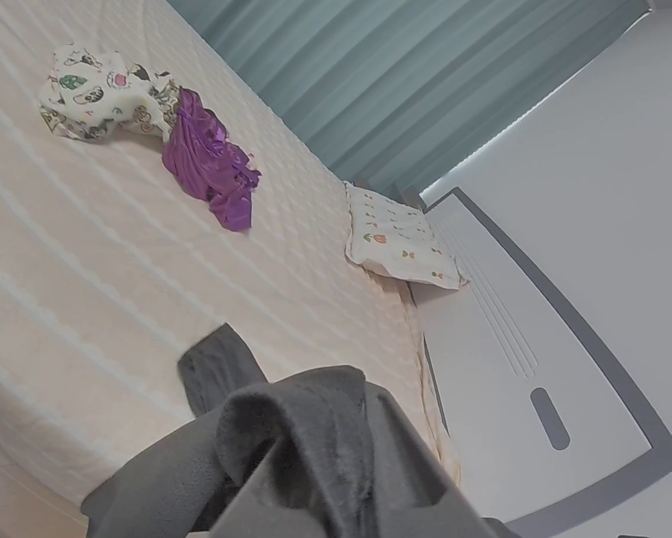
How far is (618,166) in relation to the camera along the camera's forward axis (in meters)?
0.763

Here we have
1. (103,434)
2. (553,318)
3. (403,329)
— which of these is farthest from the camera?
(403,329)

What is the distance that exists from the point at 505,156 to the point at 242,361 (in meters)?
1.563

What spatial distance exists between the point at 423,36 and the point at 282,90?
87.0 centimetres

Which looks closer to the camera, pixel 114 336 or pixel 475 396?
pixel 114 336

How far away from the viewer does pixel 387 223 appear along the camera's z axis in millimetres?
1190

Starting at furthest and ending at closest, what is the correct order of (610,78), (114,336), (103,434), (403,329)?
(610,78) → (403,329) → (114,336) → (103,434)

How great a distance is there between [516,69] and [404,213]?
3.916ft

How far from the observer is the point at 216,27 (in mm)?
1356

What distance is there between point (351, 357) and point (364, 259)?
38.8 centimetres

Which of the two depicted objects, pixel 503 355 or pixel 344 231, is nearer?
pixel 503 355

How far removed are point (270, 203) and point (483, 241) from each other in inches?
31.68

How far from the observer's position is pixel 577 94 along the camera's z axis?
120.2 centimetres

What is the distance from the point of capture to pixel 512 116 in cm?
157.3

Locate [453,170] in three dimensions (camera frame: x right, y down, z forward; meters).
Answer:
(0.723, -0.596, 1.727)

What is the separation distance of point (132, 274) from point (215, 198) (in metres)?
0.237

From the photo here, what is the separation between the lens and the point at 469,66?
1.432 metres

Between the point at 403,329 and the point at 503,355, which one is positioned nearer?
the point at 503,355

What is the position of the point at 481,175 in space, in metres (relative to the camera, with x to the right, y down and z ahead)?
(0.757, -0.472, 1.429)

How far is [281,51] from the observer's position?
4.730ft

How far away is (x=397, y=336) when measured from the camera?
0.909 meters

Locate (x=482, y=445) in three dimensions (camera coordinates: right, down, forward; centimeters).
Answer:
(32.8, 41.2, 60.7)

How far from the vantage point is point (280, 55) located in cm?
145.4
